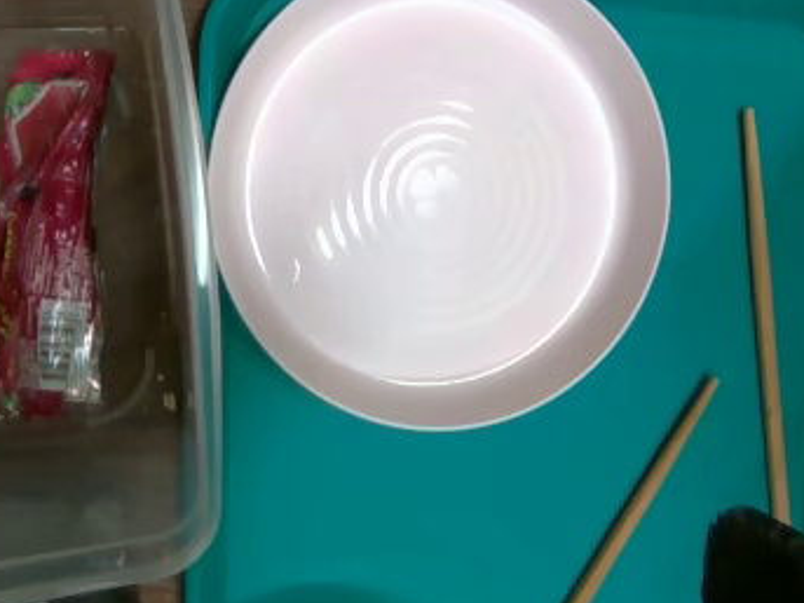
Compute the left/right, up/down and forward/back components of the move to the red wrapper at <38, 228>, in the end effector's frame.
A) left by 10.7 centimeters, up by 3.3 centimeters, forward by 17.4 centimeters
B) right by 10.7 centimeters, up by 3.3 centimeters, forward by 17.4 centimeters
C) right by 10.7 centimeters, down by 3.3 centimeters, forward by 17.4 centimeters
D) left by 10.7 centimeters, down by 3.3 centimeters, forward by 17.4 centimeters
D
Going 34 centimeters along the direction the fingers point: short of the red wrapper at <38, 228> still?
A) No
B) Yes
A
